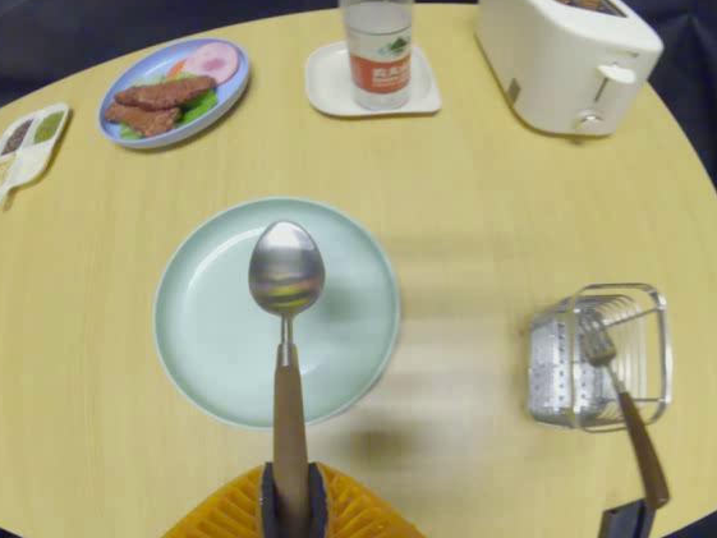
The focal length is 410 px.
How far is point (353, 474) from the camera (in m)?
0.29
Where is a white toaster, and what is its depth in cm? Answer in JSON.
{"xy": [570, 54], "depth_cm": 21.9}
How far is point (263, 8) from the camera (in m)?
0.53
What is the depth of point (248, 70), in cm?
40.4
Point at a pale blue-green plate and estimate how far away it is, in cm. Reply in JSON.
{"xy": [212, 325], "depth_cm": 34.2}
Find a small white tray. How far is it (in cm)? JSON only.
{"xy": [24, 162], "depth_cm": 44.7}
